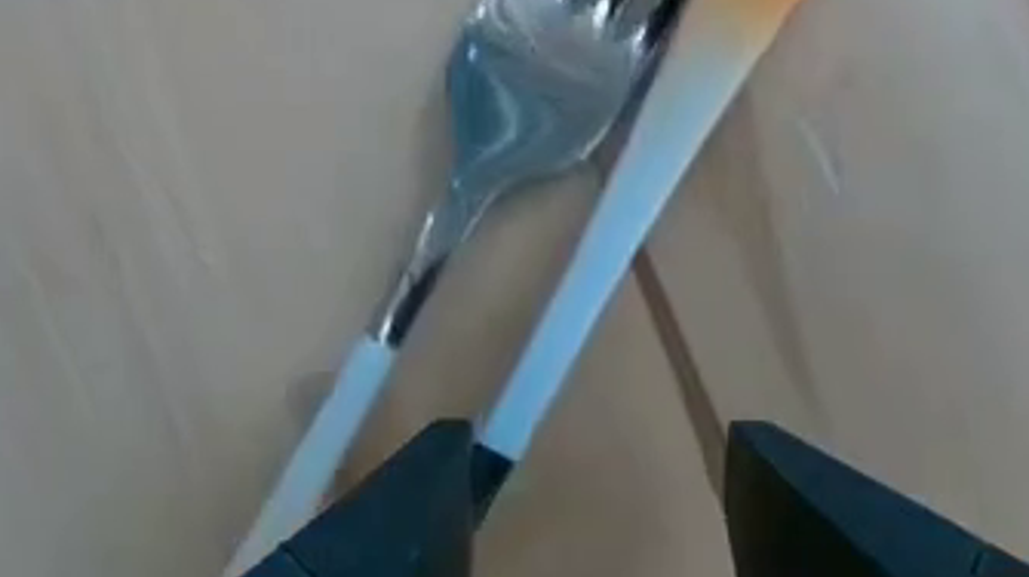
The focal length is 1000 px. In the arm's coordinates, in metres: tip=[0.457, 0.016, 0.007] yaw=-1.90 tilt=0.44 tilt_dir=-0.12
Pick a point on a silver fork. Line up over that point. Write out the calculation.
Silver fork: at (569, 23)
Going straight down, the gripper lands at: (623, 467)
Error right in the picture: about -0.007 m
Error up in the picture: about 0.051 m
Picture right, in the arm's axes = (cos(yaw), sin(yaw)) = (cos(-1.90), sin(-1.90)) = (-0.323, -0.946)
Picture up, in the arm's axes = (-sin(yaw), cos(yaw)) = (0.946, -0.323)
Move = error right * picture right + error up * picture up = -0.007 * (-0.323, -0.946) + 0.051 * (0.946, -0.323) = (0.051, -0.010) m
New position = tip + move = (0.457, 0.016) + (0.051, -0.010) = (0.508, 0.006) m
Length of the move = sqrt(0.051^2 + (-0.010)^2) = 0.052 m
Lined up before moving (within 0.02 m)? 0.052 >= 0.02, so no
